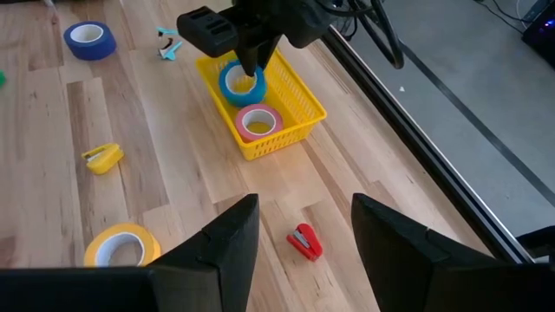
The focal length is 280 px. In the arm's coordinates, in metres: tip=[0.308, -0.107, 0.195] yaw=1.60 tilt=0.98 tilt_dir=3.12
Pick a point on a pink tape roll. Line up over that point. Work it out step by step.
Pink tape roll: pixel (257, 113)
Going straight down, the gripper lands at: (276, 295)
Gap right in the image ≈ -0.031 m
Gap up in the image ≈ 0.210 m
Image right, in the arm's axes = (cos(yaw), sin(yaw)) = (cos(1.60), sin(1.60)) = (-0.029, 1.000)
Image up, in the arm's axes = (-sin(yaw), cos(yaw)) = (-1.000, -0.029)
Move = gap right · image right + gap up · image up = -0.031 · (-0.029, 1.000) + 0.210 · (-1.000, -0.029) = (-0.209, -0.037) m
Goal = tip + move = (0.308, -0.107) + (-0.209, -0.037) = (0.099, -0.144) m
Length of the move = √((-0.209)² + (-0.037)²) = 0.212 m
Lined up to begin with (within 0.02 m)? 0.212 ≥ 0.02, so no
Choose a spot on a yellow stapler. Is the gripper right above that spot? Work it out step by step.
Yellow stapler: pixel (101, 157)
Going straight down, the gripper lands at: (276, 295)
Gap right in the image ≈ -0.203 m
Gap up in the image ≈ 0.132 m
Image right, in the arm's axes = (cos(yaw), sin(yaw)) = (cos(1.60), sin(1.60)) = (-0.029, 1.000)
Image up, in the arm's axes = (-sin(yaw), cos(yaw)) = (-1.000, -0.029)
Move = gap right · image right + gap up · image up = -0.203 · (-0.029, 1.000) + 0.132 · (-1.000, -0.029) = (-0.126, -0.207) m
Goal = tip + move = (0.308, -0.107) + (-0.126, -0.207) = (0.182, -0.314) m
Length of the move = √((-0.126)² + (-0.207)²) = 0.242 m
Lined up (within 0.02 m)? 0.242 ≥ 0.02, so no
